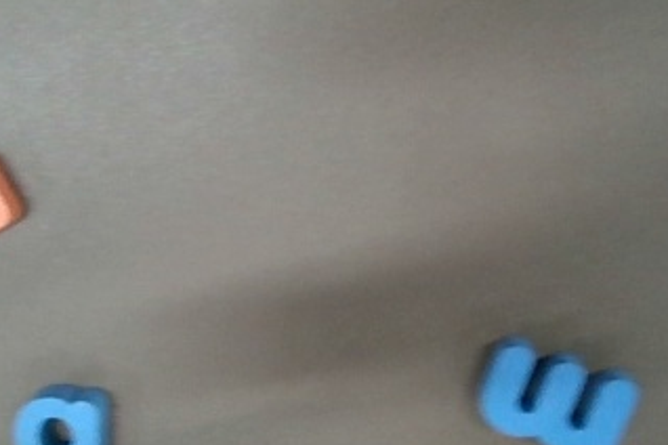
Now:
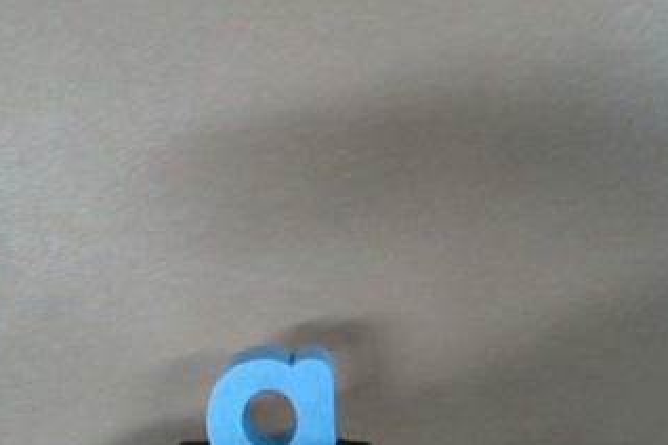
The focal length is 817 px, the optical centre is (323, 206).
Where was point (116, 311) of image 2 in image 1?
[136, 212]
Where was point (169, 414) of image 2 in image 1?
[185, 295]
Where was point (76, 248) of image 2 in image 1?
[98, 161]
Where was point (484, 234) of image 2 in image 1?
[446, 138]
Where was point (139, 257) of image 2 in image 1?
[151, 166]
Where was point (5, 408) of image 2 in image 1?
[52, 292]
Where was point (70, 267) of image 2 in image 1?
[95, 177]
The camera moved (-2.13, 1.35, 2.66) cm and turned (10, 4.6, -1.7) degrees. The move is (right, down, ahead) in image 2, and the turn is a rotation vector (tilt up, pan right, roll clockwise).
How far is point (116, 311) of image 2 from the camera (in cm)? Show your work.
Same point in image 1: (136, 212)
Lens distortion: small
Corrected for the turn = (136, 212) rotated by (-10, -4.6, 1.7) degrees = (59, 351)
Shift in x = 59 - 116 = -57 px
Pixels from centre = 59 - 323 = -264 px
Depth = (focal length × move right - pixels from centre × move ahead) / shift = (817 × (-2.13) - (-264) × 2.66) / (-57) = (-1740.21 - (-702.24)) / (-57) = -1037.97 / (-57) = 18.2 cm
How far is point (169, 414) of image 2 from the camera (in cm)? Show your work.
Same point in image 1: (185, 295)
Lens distortion: small
Corrected for the turn = (185, 295) rotated by (-10, -4.6, 1.7) degrees = (105, 441)
Shift in x = 105 - 169 = -64 px
Pixels from centre = 105 - 323 = -218 px
Depth = (focal length × move right - pixels from centre × move ahead) / shift = (817 × (-2.13) - (-218) × 2.66) / (-64) = (-1740.21 - (-579.88)) / (-64) = -1160.33 / (-64) = 18.1 cm
